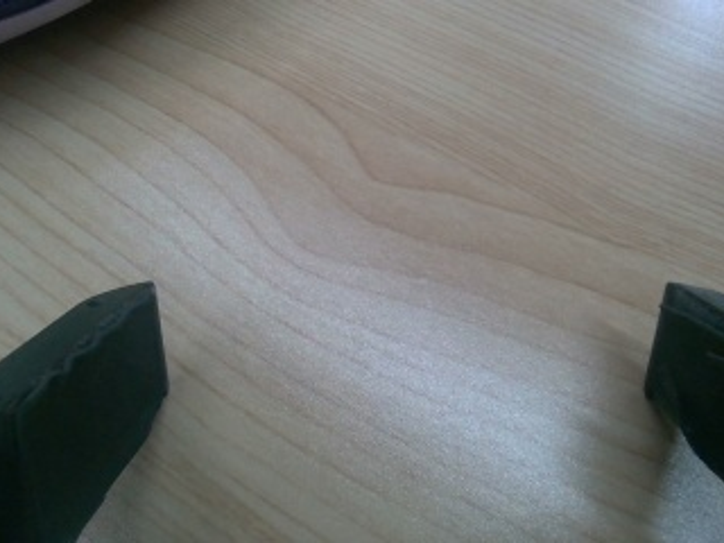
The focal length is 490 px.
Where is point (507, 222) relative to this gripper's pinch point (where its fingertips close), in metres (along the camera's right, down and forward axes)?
(0.025, -0.018, 0.001)

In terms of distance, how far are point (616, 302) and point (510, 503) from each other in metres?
0.048

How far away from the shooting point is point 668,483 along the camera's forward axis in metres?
0.089

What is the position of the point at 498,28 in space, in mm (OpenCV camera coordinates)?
(40, -71, 143)

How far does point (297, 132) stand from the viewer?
0.126m

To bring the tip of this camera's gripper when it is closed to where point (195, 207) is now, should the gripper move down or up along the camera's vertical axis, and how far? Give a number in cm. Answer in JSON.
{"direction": "up", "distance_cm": 2.2}

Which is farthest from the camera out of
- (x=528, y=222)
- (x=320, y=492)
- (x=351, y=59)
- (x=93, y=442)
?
(x=351, y=59)

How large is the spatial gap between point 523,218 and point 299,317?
56 millimetres

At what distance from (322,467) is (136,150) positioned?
0.089m

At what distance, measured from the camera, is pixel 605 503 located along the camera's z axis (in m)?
0.088

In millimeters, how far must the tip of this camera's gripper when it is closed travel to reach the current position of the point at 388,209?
21

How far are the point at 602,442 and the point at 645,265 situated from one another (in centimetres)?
4.1

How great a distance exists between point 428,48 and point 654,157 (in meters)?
0.067

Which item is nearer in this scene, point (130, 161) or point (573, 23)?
point (130, 161)

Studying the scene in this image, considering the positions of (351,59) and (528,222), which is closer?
(528,222)

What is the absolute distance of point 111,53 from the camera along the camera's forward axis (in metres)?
0.139

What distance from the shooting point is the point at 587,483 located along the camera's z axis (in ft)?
0.292

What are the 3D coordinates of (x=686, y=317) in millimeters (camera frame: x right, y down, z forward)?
(49, 7, 74)

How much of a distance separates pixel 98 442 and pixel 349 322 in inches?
2.05

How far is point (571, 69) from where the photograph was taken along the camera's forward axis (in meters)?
0.135

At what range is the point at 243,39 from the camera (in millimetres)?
141

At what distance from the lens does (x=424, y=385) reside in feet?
0.318

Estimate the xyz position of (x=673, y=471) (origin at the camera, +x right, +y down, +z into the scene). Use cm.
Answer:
(5.7, 3.7, 9.0)

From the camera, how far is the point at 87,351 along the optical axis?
6.0 cm

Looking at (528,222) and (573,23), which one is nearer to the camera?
(528,222)

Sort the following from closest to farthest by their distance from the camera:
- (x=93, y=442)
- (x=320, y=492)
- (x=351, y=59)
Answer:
(x=93, y=442), (x=320, y=492), (x=351, y=59)

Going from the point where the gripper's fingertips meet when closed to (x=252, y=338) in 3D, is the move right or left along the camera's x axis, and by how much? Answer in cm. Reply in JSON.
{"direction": "left", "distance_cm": 3.1}
